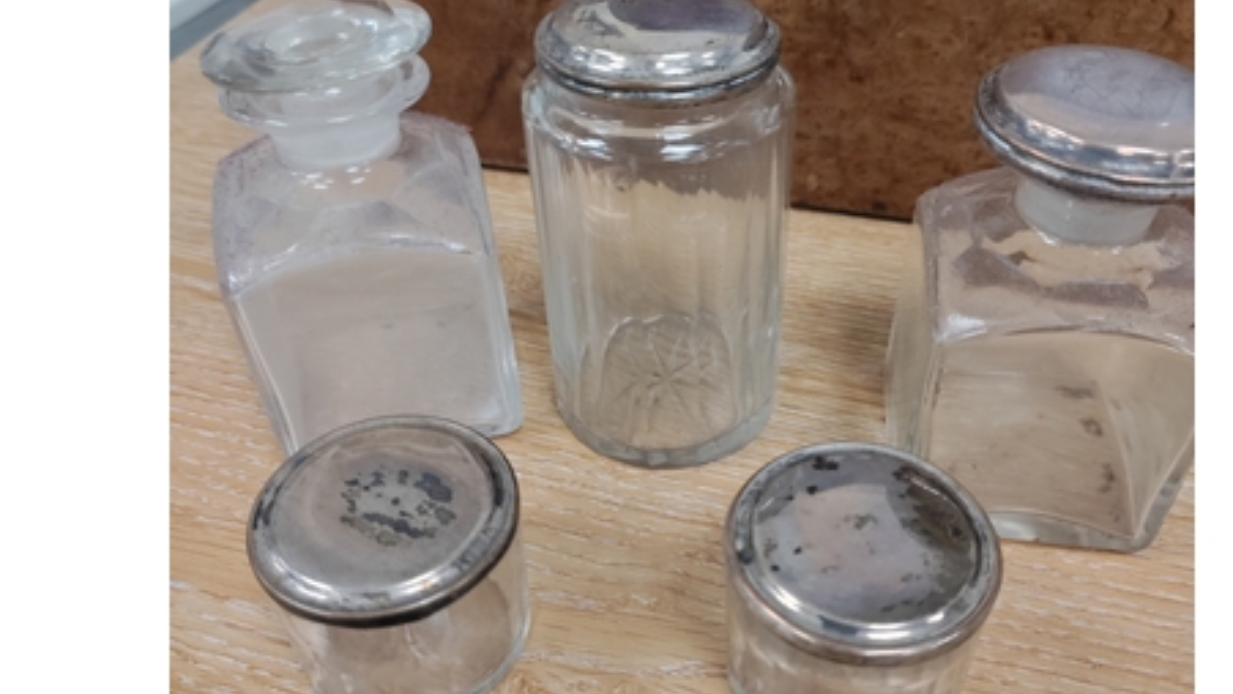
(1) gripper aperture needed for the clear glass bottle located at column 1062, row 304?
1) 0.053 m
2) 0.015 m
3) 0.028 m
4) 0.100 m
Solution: 1)
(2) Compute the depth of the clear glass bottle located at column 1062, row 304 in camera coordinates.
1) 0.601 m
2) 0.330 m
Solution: 2)
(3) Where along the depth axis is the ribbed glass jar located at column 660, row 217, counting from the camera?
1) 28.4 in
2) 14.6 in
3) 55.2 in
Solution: 2)
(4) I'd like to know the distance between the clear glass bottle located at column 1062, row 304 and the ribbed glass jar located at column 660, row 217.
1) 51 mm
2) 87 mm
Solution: 2)
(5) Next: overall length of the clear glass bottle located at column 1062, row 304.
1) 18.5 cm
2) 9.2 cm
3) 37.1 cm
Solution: 2)
